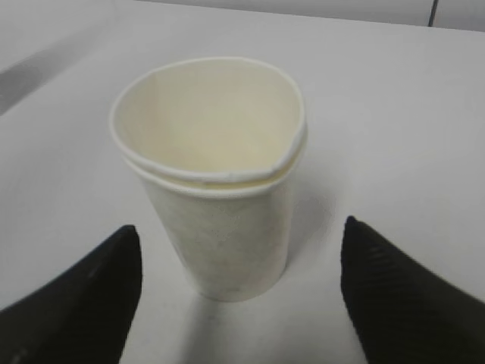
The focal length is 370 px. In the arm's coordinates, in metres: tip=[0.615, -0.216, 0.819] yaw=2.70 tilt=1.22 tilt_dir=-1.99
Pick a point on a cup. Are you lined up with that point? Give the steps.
Cup: pixel (209, 130)
Where the gripper would land if it went straight down: (247, 324)
Error right in the image ~ -0.014 m
Error up in the image ~ 0.067 m
Image right, in the arm's axes = (cos(yaw), sin(yaw)) = (cos(2.70), sin(2.70)) = (-0.904, 0.427)
Image up, in the arm's axes = (-sin(yaw), cos(yaw)) = (-0.427, -0.904)
Move = error right * image right + error up * image up = -0.014 * (-0.904, 0.427) + 0.067 * (-0.427, -0.904) = (-0.016, -0.067) m
Goal = tip + move = (0.615, -0.216) + (-0.016, -0.067) = (0.599, -0.283) m
Distance to move = sqrt((-0.016)**2 + (-0.067)**2) = 0.069 m
Lined up (within 0.02 m)? 0.069 >= 0.02, so no
